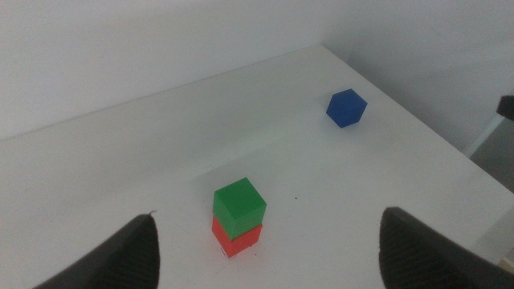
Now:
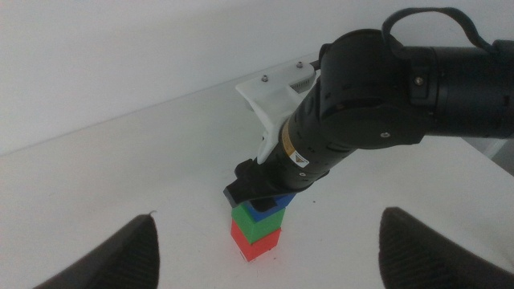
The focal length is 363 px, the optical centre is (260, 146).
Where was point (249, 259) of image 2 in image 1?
[230, 256]
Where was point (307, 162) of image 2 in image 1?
moved
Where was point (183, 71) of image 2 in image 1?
[166, 65]
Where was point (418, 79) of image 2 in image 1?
moved
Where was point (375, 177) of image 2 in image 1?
[356, 175]
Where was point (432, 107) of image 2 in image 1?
moved
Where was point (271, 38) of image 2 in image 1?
[255, 35]
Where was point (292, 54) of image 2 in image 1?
[277, 51]
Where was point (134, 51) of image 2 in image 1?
[115, 44]
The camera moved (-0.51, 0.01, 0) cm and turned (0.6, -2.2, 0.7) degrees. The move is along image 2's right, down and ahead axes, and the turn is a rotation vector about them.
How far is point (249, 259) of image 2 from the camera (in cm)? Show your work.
Match in image 1: (230, 256)
Lens distortion: small
Without the rotation = (230, 256) rotated by (-0.6, 2.2, -0.7) degrees = (245, 260)
Shift in x = 245 - 249 = -4 px, too small to triangulate
Depth by eye ≈ 50.5 cm
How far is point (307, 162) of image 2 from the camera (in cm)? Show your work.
Match in image 1: it moved, so can't triangulate
Depth by eye ≈ 28.5 cm
